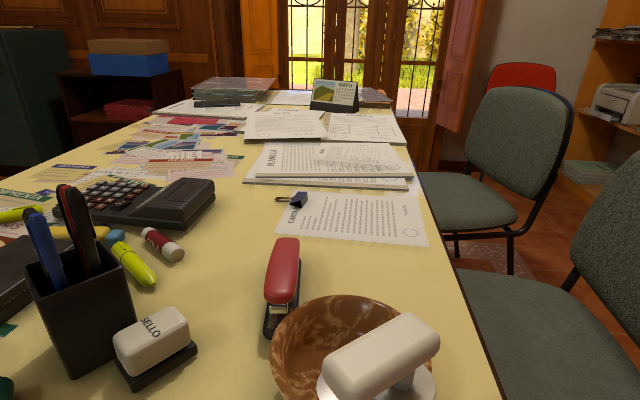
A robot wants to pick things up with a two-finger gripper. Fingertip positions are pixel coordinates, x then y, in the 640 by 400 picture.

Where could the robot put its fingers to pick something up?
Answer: [[146, 254], [175, 241]]

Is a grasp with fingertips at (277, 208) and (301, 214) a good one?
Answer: No

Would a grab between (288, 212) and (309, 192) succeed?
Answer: Yes

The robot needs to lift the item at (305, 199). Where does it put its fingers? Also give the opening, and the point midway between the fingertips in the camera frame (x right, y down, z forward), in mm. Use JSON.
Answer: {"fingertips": [[288, 199], [311, 204]], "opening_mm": 42, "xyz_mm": [-32, 3, 578]}

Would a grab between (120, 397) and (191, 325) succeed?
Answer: Yes

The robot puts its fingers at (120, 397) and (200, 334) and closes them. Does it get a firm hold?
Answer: Yes

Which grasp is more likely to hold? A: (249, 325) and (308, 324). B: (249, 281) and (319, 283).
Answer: B

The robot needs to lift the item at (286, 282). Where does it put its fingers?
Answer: [[260, 279], [309, 280]]

